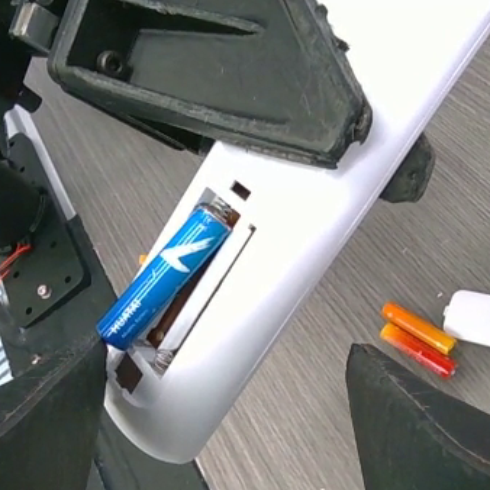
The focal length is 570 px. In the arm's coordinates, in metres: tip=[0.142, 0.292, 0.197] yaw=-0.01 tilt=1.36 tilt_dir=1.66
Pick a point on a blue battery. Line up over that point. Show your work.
Blue battery: pixel (168, 277)
Where the gripper would land: (225, 352)
Offset right in the picture ≈ -0.004 m
Offset up in the picture ≈ 0.013 m
Picture right, in the arm's axes = (cos(yaw), sin(yaw)) = (cos(-0.01), sin(-0.01)) = (1.000, -0.010)
Picture up, in the arm's axes = (-sin(yaw), cos(yaw)) = (0.010, 1.000)
Move = offset right × picture right + offset up × picture up = -0.004 × (1.000, -0.010) + 0.013 × (0.010, 1.000) = (-0.004, 0.013) m
Target = tip + move = (0.142, 0.292) + (-0.004, 0.013) = (0.138, 0.305) m
Length of the move = √((-0.004)² + 0.013²) = 0.014 m
Lined up already (within 0.02 m)? 0.014 < 0.02, so yes
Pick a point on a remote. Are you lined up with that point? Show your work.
Remote: pixel (350, 183)
Where the gripper would land: (225, 352)
Offset right in the picture ≈ 0.043 m
Offset up in the picture ≈ 0.023 m
Picture right, in the arm's axes = (cos(yaw), sin(yaw)) = (cos(-0.01), sin(-0.01)) = (1.000, -0.010)
Picture up, in the arm's axes = (-sin(yaw), cos(yaw)) = (0.010, 1.000)
Move = offset right × picture right + offset up × picture up = 0.043 × (1.000, -0.010) + 0.023 × (0.010, 1.000) = (0.043, 0.023) m
Target = tip + move = (0.142, 0.292) + (0.043, 0.023) = (0.185, 0.315) m
Length of the move = √(0.043² + 0.023²) = 0.049 m
Lined up (within 0.02 m)? 0.049 ≥ 0.02, so no
